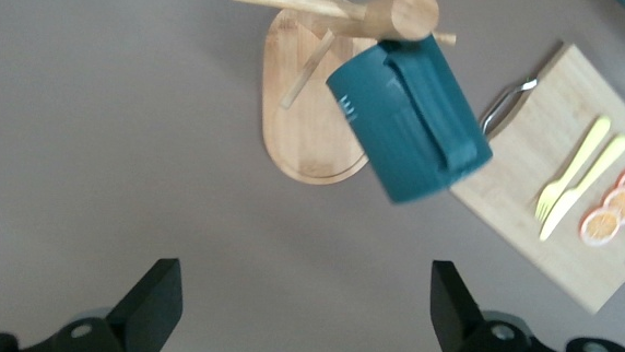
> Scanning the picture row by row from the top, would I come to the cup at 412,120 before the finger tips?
yes
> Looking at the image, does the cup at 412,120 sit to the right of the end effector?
yes
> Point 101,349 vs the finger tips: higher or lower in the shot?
lower
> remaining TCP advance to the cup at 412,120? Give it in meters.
0.086 m
